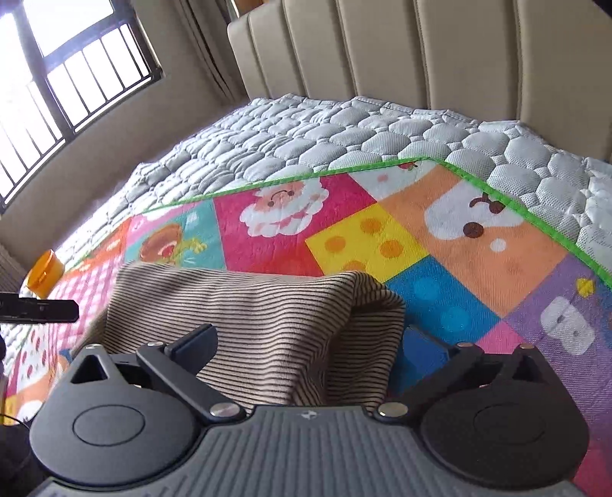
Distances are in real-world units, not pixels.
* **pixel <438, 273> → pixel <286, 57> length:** 731mm
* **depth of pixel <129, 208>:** 596mm
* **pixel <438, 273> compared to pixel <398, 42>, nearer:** pixel <438, 273>
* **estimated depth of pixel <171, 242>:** 402mm
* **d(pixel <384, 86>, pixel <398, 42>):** 113mm
